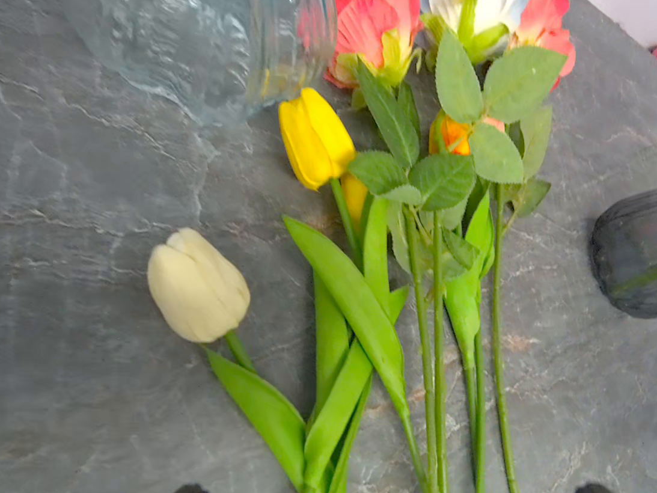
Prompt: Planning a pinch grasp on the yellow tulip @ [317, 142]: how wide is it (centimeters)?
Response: Maybe 3.1 cm.

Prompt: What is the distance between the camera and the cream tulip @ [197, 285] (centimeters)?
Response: The depth is 16.1 cm.

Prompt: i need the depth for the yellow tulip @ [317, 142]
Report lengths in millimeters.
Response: Maybe 198 mm.

